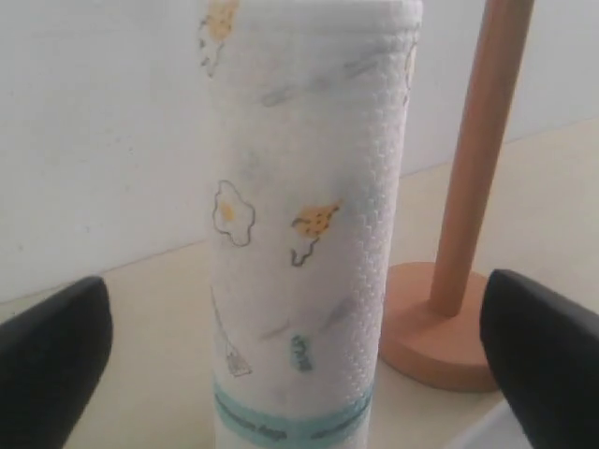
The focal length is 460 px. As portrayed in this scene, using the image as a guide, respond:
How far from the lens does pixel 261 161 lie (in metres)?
0.143

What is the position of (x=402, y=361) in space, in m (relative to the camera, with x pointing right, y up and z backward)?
(0.071, -0.106, -0.312)

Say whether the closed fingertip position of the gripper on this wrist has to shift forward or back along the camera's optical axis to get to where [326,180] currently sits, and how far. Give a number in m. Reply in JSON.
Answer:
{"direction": "forward", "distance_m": 0.027}

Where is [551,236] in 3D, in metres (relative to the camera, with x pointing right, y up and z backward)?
(0.268, -0.034, -0.491)

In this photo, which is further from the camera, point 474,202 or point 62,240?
point 62,240

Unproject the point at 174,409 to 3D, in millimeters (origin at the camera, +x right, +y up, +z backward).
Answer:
(-77, -128, -289)

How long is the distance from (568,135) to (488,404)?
2.138 feet

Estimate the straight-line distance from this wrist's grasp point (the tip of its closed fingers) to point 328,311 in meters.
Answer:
0.055

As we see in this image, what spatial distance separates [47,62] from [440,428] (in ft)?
1.182

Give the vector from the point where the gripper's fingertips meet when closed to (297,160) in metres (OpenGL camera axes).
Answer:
(-0.002, 0.045, -0.022)

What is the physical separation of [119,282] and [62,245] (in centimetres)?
5.7

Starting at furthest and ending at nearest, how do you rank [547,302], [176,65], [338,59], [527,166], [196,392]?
[527,166] → [176,65] → [196,392] → [338,59] → [547,302]

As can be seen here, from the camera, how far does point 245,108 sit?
5.48 inches

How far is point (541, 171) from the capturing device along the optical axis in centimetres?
64.7

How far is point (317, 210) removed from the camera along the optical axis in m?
0.152

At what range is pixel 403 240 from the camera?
48.2cm

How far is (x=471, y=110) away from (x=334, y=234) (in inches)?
6.57

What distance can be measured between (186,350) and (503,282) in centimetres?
27.0

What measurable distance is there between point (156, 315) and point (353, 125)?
28.6cm

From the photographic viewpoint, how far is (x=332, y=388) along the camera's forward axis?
0.190 metres

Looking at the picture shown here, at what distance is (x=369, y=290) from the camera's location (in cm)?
18.0

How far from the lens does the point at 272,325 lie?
0.571 ft

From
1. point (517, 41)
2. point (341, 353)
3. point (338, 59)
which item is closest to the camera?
point (338, 59)

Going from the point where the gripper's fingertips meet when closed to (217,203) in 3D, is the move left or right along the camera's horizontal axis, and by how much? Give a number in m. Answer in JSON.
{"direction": "left", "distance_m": 0.030}

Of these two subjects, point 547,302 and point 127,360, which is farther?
point 127,360

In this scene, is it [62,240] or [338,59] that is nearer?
[338,59]

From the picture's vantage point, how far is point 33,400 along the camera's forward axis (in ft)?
0.288
